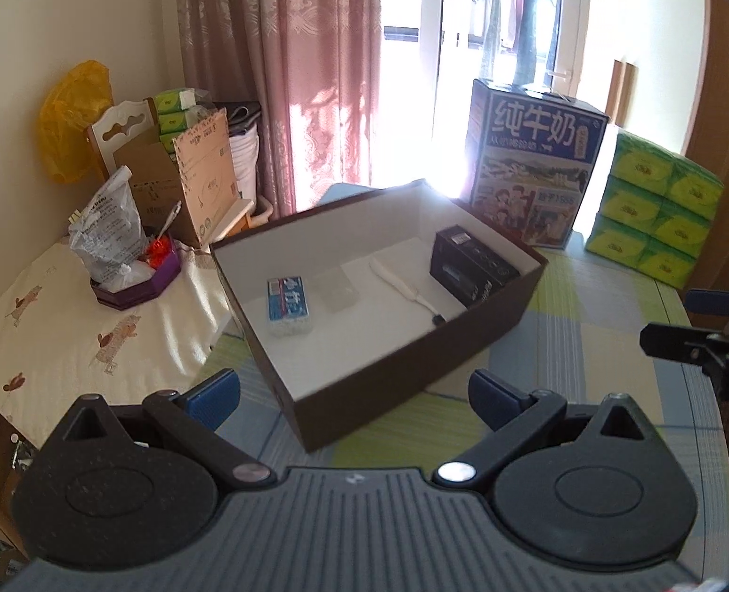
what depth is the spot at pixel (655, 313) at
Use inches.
About 19.2 inches from the camera.
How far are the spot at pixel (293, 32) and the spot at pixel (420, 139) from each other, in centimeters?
It's about 78.7 centimeters.
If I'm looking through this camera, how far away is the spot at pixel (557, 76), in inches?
The camera is 47.5 inches from the spot at pixel (557, 76).
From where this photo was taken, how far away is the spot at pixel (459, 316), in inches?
Approximately 12.7 inches.
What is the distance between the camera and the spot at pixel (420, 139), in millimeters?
Its depth is about 1571 millimeters.
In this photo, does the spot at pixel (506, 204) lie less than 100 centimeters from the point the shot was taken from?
yes
